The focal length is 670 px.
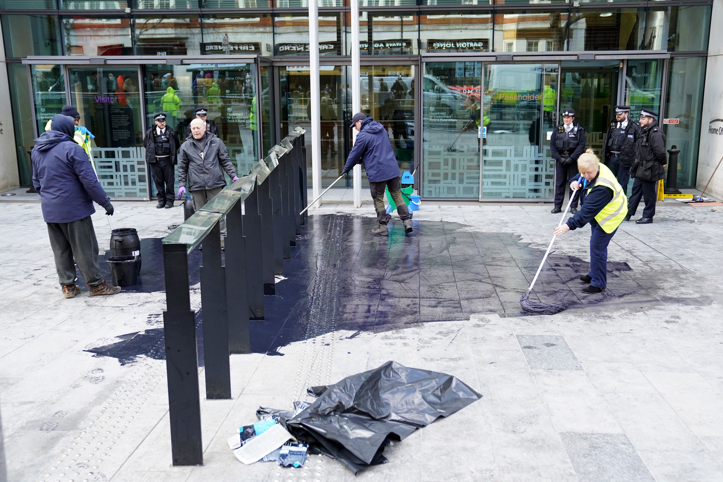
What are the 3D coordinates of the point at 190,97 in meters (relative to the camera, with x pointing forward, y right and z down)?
(13.61, -3.48, -2.92)

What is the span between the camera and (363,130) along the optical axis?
1030cm

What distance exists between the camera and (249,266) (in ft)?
21.6

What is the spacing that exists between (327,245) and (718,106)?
336 inches

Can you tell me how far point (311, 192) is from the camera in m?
14.4

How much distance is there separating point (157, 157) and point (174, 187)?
0.89 m

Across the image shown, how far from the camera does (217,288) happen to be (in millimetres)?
4673

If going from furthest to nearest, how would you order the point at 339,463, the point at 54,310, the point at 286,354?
the point at 54,310
the point at 286,354
the point at 339,463

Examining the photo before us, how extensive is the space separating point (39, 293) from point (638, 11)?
12.1 meters

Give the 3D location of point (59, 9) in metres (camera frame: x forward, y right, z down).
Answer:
(14.48, -6.53, -5.01)

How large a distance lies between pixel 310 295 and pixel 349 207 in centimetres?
553

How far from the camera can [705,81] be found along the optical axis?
13.5 metres

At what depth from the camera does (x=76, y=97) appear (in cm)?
1366

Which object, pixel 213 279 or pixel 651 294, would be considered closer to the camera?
pixel 213 279

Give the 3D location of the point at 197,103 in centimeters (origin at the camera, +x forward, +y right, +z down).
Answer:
(1366, -335, -282)

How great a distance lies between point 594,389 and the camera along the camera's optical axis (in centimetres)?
502

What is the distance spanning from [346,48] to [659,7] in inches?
253

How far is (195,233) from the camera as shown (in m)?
4.24

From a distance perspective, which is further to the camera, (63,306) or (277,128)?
(277,128)

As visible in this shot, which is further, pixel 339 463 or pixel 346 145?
pixel 346 145

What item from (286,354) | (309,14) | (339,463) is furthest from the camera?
(309,14)

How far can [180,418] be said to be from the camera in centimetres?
407

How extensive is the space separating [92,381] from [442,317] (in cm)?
330
